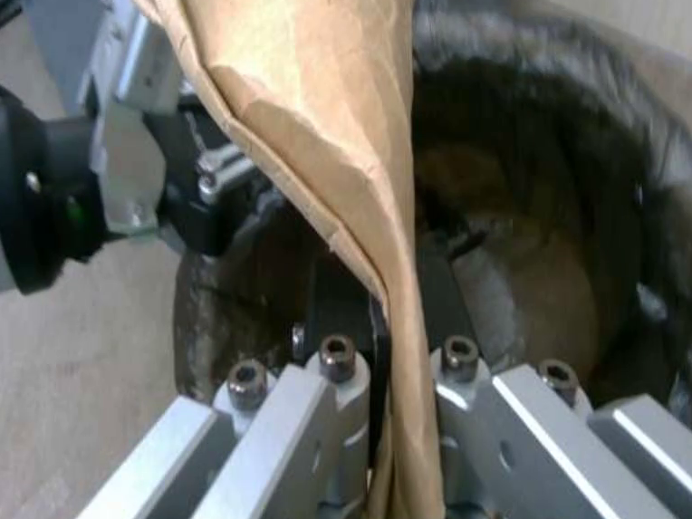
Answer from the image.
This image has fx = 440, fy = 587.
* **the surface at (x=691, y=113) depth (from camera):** 0.706 meters
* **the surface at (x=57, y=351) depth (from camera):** 0.863 meters
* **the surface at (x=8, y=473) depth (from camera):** 0.758 meters
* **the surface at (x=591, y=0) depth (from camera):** 0.831 meters
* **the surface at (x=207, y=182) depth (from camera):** 0.231 meters
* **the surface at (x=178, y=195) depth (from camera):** 0.235 meters
